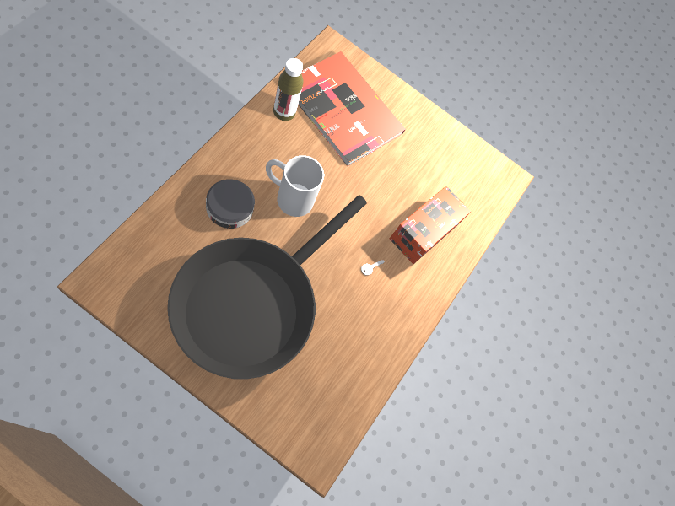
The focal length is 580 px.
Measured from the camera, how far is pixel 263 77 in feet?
6.93

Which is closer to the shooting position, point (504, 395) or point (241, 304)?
point (241, 304)

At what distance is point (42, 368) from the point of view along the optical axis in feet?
5.31

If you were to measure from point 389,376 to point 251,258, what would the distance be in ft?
1.04

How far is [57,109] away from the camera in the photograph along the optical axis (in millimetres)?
1902

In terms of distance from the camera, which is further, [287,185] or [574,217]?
[574,217]

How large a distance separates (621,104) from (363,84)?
170.5 cm

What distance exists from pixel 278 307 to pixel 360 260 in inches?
7.10

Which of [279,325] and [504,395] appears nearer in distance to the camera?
[279,325]

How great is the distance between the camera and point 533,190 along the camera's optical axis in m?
2.19

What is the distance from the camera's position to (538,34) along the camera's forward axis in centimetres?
248.4

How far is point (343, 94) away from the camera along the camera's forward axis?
46.47 inches

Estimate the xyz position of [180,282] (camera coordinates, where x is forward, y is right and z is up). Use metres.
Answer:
(0.957, -0.258, -0.048)

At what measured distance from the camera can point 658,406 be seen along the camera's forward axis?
1978 mm

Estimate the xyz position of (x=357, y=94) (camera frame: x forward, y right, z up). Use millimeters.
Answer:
(1187, 40, 324)

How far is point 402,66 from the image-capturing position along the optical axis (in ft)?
7.44

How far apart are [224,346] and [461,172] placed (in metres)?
0.59
